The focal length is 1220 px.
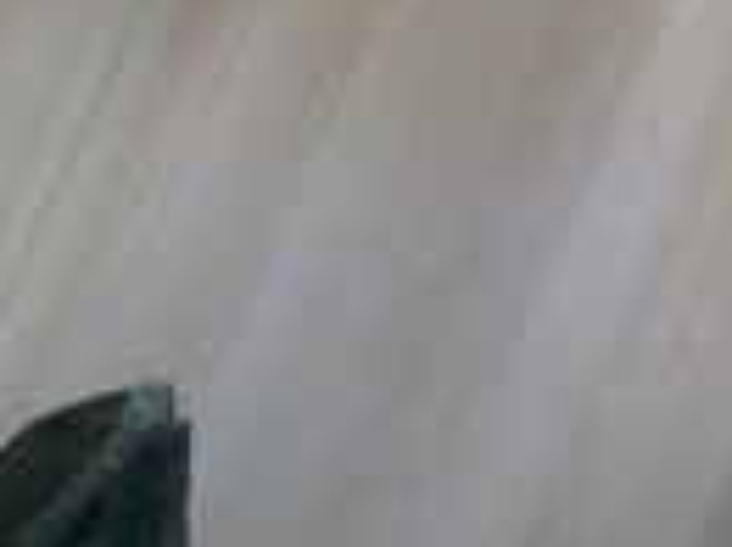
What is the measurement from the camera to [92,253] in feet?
0.580

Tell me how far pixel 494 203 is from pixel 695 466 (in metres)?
0.046

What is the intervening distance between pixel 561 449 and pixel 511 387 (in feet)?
0.035

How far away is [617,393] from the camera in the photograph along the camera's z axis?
15.5cm

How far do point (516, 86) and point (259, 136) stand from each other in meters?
0.038

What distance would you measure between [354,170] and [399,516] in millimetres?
50

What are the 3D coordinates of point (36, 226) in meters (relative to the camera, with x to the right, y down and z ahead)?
(-0.046, -0.006, 0.180)

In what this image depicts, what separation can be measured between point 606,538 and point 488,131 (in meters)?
0.060

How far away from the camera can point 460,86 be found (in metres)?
0.177

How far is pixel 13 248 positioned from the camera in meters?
0.179

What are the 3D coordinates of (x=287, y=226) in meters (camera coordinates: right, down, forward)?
(-0.010, -0.006, 0.173)

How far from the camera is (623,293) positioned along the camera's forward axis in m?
0.161

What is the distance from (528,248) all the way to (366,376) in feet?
0.092

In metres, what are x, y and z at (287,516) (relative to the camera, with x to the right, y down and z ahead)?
(-0.010, 0.032, 0.157)

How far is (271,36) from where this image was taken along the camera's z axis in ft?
0.610

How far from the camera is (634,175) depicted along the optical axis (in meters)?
0.167

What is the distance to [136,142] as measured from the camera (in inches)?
7.19

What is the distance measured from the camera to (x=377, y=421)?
16.0 centimetres
